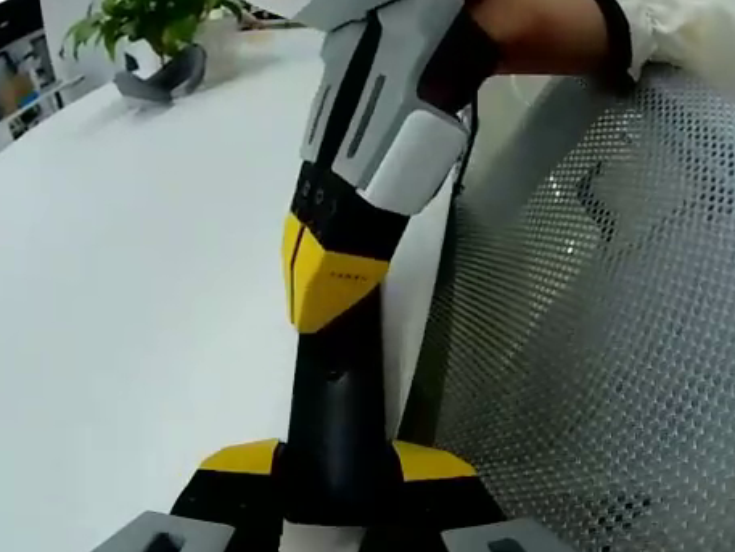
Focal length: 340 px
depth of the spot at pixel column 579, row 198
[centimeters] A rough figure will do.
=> ~14 cm
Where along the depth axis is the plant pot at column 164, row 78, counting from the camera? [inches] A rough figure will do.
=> ~18 in
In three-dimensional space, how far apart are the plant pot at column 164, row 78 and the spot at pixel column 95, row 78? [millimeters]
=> ~2482 mm
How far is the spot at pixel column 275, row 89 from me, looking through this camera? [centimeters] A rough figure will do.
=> ~45 cm
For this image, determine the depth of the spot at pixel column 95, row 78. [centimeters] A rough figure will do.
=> ~169 cm
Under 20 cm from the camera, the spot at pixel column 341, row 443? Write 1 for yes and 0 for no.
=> 1
